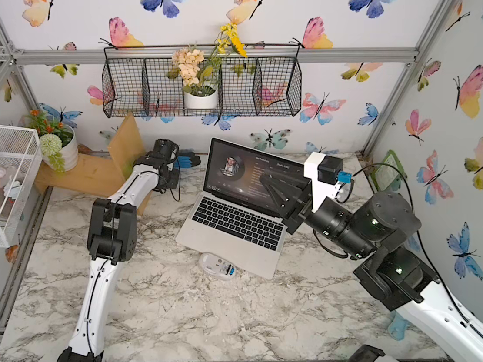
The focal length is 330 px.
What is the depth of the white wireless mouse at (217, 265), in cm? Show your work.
Endpoints: (199, 258), (235, 272)
True size ~ 10.8 cm
Size in the image = sqrt((235 - 199)**2 + (272 - 258)**2) = 39 px
Distance = focal length * true size / size in the image = 330 * 10.8 / 39 = 91.4 cm
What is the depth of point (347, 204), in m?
1.095
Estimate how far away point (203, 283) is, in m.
0.918
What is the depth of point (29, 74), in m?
1.022
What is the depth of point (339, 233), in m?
0.523
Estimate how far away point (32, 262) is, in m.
0.960
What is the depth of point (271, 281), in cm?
92.0
